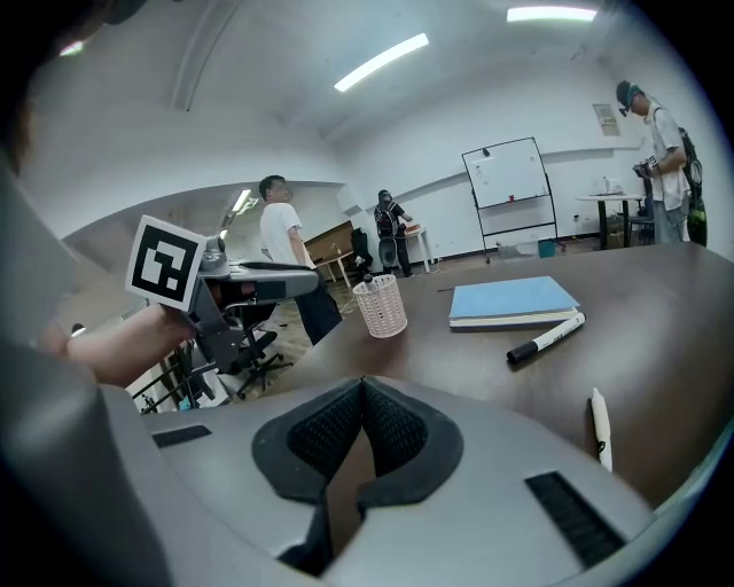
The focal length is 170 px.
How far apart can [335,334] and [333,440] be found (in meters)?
0.331

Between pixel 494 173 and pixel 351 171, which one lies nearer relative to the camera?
pixel 494 173

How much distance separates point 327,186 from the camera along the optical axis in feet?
10.161

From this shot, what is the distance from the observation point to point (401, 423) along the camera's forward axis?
70mm

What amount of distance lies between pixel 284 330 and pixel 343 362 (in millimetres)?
2755

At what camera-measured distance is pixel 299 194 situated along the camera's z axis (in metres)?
3.844

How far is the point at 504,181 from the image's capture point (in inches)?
74.38

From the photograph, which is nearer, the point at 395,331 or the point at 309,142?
the point at 395,331

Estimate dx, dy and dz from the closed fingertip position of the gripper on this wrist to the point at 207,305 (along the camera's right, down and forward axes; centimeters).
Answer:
(-12.0, -4.1, 0.3)

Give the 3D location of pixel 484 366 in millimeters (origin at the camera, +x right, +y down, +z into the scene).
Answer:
(147, 94, 179)

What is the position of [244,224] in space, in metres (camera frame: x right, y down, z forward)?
(-3.911, -2.150, 4.758)

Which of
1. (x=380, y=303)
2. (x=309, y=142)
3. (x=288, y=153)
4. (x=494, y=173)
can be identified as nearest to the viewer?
(x=380, y=303)

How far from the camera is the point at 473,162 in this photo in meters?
2.001

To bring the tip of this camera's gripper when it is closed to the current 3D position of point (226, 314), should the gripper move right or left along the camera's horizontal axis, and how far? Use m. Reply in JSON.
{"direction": "left", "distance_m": 0.137}

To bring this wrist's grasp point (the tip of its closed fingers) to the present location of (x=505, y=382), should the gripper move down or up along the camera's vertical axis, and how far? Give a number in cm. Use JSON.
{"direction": "down", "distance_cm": 4.9}

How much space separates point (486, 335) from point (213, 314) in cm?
32.7

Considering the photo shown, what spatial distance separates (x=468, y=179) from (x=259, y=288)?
10.793 feet

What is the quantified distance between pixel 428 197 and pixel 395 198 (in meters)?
0.638

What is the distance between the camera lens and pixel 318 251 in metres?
4.410

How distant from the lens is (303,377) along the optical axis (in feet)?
0.924

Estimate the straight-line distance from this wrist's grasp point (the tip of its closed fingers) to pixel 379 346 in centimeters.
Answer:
20.1

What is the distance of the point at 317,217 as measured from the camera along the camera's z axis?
3.921 meters

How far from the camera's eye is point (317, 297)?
1293 millimetres

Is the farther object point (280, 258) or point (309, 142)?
point (309, 142)

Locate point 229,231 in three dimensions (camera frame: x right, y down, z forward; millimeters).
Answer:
(-4505, -1973, 4732)

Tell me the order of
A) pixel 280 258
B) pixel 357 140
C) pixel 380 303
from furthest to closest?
1. pixel 357 140
2. pixel 280 258
3. pixel 380 303

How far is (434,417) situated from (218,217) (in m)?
5.691
